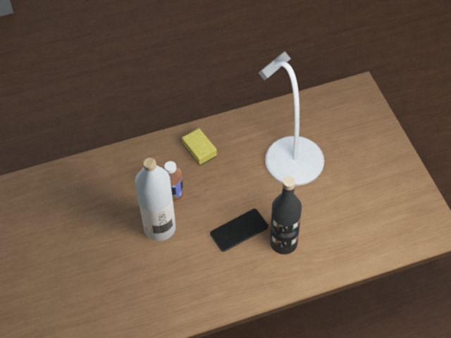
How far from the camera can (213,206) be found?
2.359 m

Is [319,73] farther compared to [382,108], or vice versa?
[319,73]

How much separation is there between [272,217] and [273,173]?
0.860ft

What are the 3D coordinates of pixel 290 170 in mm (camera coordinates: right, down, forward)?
(186, 5, 2402)

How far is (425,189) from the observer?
7.815 ft

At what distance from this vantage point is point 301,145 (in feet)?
8.044

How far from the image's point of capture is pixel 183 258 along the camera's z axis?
7.443 ft

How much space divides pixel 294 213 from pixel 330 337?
89.4cm

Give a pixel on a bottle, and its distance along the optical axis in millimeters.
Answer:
(285, 219), 2118 millimeters

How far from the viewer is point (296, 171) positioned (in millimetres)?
2400

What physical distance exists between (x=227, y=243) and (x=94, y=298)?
0.382m

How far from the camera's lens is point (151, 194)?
210.7 cm

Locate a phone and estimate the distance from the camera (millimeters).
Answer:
(239, 229), 2306 millimeters

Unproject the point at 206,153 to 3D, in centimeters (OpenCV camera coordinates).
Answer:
(-5.4, -4.5, 241.8)

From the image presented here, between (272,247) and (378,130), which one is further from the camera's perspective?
(378,130)

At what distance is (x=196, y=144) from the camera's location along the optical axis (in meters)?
2.436

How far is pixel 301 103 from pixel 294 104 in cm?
34.2

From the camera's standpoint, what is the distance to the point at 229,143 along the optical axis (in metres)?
2.482

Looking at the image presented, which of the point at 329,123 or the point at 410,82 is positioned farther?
the point at 410,82
